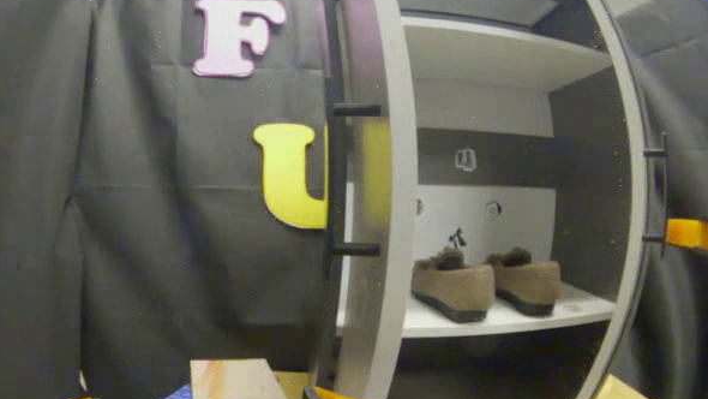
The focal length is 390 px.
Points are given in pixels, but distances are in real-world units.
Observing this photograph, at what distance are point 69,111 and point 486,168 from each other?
1.06 metres

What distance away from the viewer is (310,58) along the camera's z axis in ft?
3.73

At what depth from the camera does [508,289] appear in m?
0.58

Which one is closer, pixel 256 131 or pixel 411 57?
pixel 411 57

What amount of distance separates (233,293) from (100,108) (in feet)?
2.39

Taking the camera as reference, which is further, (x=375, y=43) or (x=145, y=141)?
(x=145, y=141)

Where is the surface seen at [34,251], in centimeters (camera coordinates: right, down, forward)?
(-72.5, 14.3, 65.0)

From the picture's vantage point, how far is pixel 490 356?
728 millimetres

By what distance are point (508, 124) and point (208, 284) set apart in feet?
2.92

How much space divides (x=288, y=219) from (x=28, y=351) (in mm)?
791

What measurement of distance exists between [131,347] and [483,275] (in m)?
0.97

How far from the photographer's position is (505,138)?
0.79 m

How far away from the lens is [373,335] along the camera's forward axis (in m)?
0.23

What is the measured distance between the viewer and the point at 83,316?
2.765 feet

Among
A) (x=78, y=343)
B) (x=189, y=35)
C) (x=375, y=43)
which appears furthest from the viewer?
(x=189, y=35)

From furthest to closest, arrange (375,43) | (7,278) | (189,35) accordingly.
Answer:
(189,35) > (7,278) > (375,43)

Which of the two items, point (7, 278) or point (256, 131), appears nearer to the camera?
point (7, 278)

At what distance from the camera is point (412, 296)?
657 mm

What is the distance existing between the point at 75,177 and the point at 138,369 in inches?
27.11

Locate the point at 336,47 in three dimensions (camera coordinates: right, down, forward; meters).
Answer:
(-0.007, -0.221, 0.471)

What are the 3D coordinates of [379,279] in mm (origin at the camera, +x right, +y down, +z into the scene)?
(18, 55, 236)

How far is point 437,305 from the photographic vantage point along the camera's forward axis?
0.56 metres

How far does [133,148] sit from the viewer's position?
0.92 m
